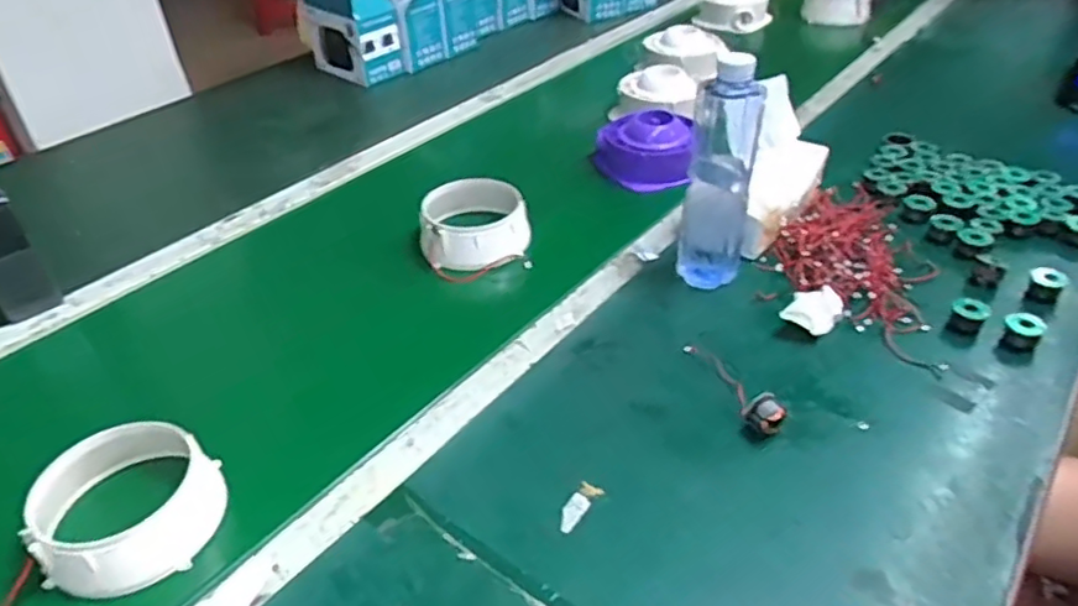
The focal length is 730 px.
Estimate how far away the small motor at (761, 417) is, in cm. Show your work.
Opposite edges: (745, 428), (778, 399)
Actual size ≈ 3.7 cm
Size in pixels = √((778 - 745)² + (428 - 399)²) = 44 px
Distance from the camera = focal length × actual size / size in pixels = 730 × 3.7 / 44 = 61.4 cm
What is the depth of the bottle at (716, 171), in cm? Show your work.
Opposite edges: (738, 52), (702, 290)
Actual size ≈ 24.9 cm
Size in pixels = √((738 - 702)² + (290 - 52)²) = 241 px
Distance from the camera = focal length × actual size / size in pixels = 730 × 24.9 / 241 = 75.4 cm
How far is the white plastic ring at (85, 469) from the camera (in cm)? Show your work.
Opposite edges: (23, 507), (227, 507)
Actual size ≈ 15.0 cm
Size in pixels = 227 - 23 = 204 px
Distance from the camera = focal length × actual size / size in pixels = 730 × 15.0 / 204 = 53.7 cm
